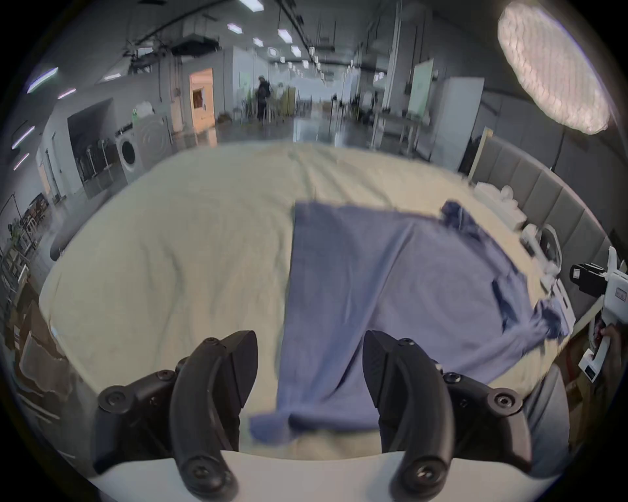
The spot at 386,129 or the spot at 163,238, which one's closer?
I'd say the spot at 163,238.

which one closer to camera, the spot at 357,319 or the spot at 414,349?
the spot at 414,349

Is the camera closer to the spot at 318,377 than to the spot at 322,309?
yes

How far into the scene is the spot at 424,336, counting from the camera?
Estimated at 0.221 metres.

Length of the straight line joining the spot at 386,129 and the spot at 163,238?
Roughly 6.476 metres in a straight line.

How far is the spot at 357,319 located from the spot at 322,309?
They're about 0.050 metres apart.

